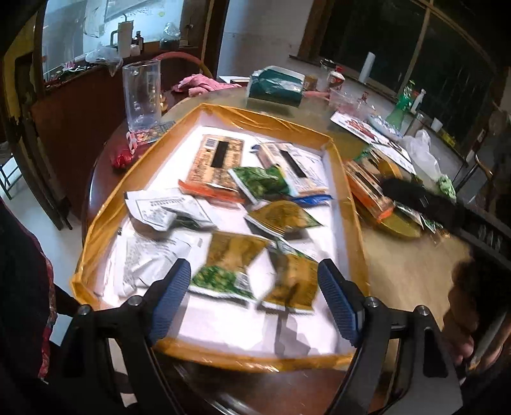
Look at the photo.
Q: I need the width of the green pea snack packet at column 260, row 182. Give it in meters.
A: 0.048
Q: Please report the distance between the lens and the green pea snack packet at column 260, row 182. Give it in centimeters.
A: 19.6
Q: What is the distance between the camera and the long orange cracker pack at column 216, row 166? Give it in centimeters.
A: 21.2
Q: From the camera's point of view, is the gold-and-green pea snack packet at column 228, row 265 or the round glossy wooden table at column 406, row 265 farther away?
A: round glossy wooden table
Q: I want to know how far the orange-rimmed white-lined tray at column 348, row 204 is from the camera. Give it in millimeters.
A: 200
